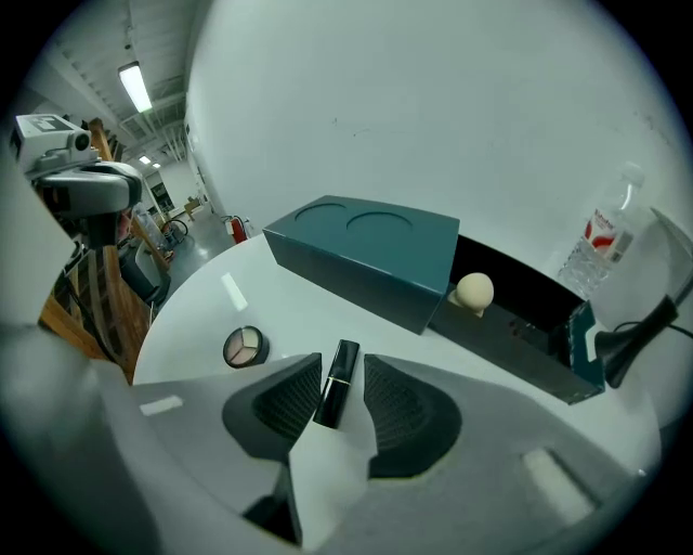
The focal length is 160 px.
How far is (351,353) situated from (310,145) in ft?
1.680

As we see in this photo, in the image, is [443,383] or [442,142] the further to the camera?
[442,142]

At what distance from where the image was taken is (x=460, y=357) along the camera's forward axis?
13.1 centimetres

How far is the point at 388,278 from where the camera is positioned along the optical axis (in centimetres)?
13.4

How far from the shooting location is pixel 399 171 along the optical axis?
28.2cm

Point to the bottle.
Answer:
[603,239]

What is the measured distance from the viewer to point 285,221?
231 mm

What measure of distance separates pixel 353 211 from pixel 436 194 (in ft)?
0.552

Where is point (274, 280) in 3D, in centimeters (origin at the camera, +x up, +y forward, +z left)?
(-0.8, 24.1, 10.7)

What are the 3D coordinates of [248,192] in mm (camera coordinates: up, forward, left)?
(548, 927, 632)

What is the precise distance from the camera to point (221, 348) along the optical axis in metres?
0.161

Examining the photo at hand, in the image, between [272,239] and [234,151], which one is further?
[234,151]

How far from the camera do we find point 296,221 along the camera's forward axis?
226mm

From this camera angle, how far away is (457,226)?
0.582 feet

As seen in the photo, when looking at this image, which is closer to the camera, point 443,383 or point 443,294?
point 443,383

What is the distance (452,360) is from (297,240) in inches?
8.30

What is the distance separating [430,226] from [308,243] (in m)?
0.148

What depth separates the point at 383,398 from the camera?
83mm
